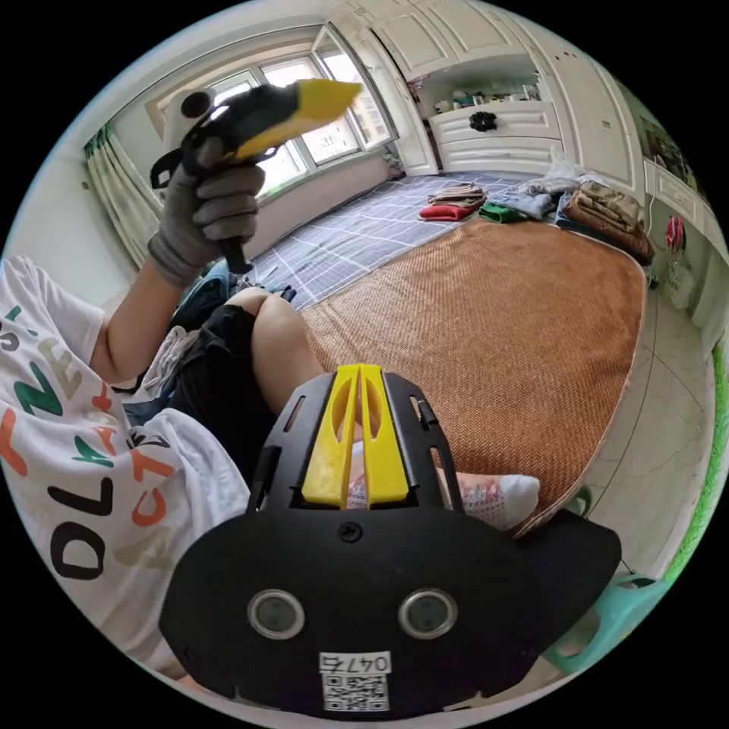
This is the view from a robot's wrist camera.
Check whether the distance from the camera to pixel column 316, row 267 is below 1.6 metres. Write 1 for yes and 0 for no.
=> 1
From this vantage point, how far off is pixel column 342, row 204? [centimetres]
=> 176.4
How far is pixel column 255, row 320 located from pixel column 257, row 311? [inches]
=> 1.2
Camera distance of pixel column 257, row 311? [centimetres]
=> 41.3
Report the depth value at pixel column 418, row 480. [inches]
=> 2.5
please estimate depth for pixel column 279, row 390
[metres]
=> 0.328
